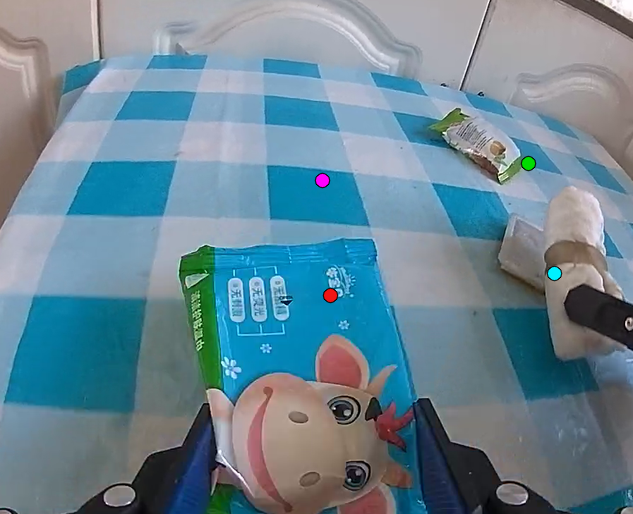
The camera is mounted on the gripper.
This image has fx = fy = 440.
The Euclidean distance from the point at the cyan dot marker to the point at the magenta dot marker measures 14.8 cm.
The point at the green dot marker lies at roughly 36.3 cm from the camera.
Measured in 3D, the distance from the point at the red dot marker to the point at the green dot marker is 30.9 cm.
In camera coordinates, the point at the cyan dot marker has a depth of 19.8 cm.
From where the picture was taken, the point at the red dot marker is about 14.4 cm away.
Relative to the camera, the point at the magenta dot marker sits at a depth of 26.9 cm.
